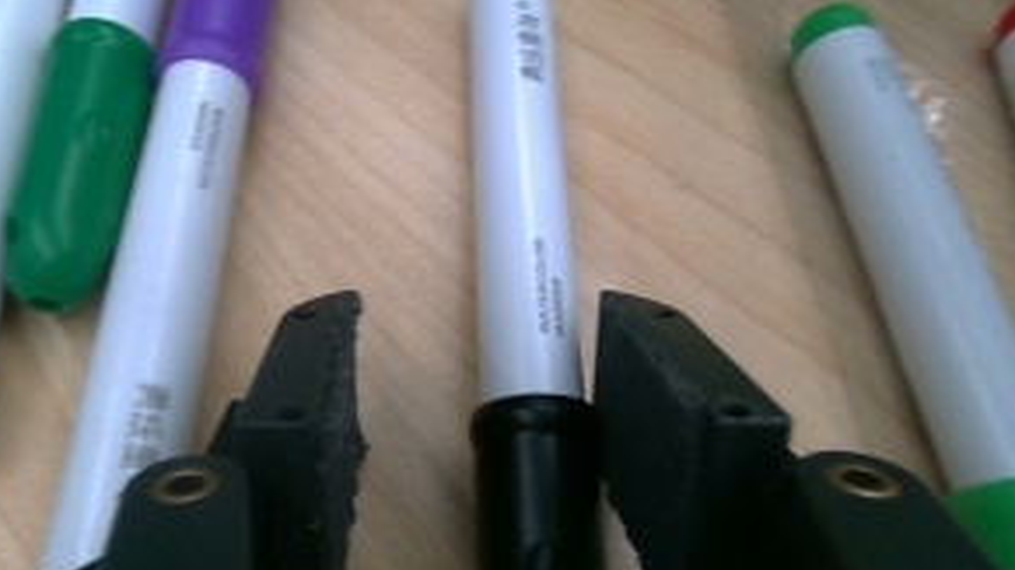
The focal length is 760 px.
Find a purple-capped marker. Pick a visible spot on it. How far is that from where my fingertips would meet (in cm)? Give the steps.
Where the fingertips would meet: at (472, 345), depth ~ 11.2 cm
Purple-capped marker: at (180, 176), depth ~ 11.0 cm
Forward = object depth - fingertip depth = 11.0 - 11.2 = -0.2 cm
Right of the fingertips ~ -4.2 cm
Down from the fingertips ~ -2.5 cm
Straight-line distance = sqrt(forward**2 + right**2 + down**2) = sqrt((-0.2)**2 + (-4.2)**2 + (-2.5)**2) = 4.9 cm
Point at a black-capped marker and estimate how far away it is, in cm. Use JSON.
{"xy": [530, 281], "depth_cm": 11.0}
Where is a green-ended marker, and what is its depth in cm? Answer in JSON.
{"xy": [950, 316], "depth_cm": 11.0}
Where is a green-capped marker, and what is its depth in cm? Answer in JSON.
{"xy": [82, 166], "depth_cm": 11.0}
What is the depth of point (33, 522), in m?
0.10
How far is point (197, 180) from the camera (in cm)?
11.1
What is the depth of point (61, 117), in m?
0.11
